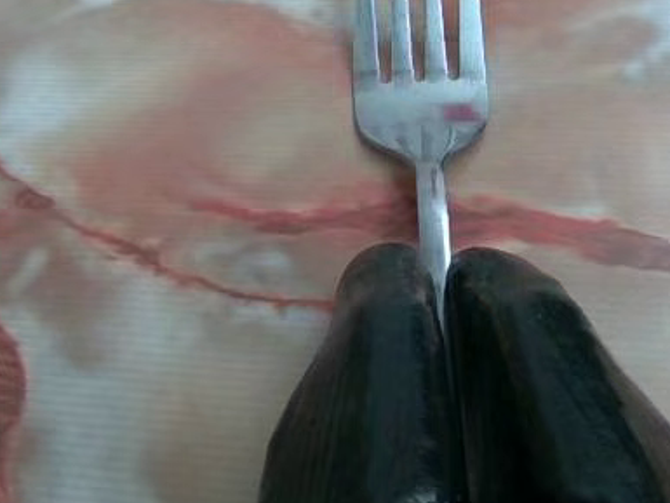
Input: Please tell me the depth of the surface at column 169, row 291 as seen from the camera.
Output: Roughly 110 millimetres.
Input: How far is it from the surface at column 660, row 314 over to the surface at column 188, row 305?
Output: approx 69 millimetres
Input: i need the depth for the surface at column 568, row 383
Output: Its depth is about 81 millimetres.
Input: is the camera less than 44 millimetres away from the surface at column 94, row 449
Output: No.
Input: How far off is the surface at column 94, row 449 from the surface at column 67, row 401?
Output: They're about 10 millimetres apart.
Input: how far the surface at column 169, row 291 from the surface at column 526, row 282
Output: Close to 55 millimetres.
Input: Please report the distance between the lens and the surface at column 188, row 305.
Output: Estimated at 108 millimetres.
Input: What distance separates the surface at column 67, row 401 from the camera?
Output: Roughly 99 millimetres.
